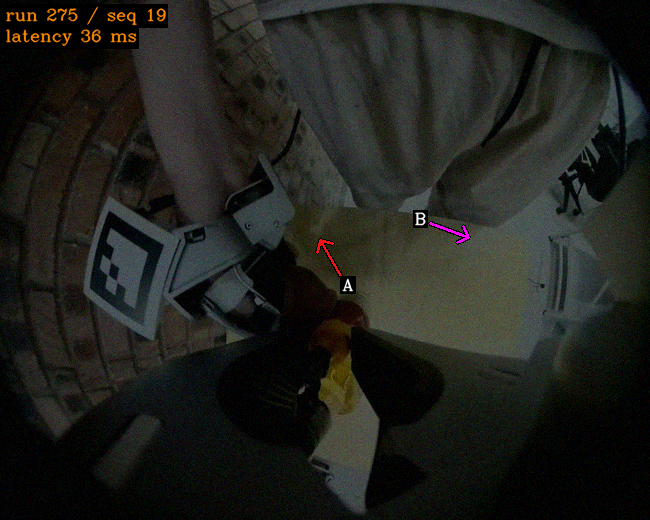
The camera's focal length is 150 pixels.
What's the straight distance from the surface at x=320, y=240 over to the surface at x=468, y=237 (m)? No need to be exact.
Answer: 0.26m.
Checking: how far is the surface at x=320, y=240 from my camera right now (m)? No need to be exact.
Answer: 0.28m.
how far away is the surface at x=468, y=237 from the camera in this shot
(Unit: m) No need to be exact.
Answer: 0.20m.
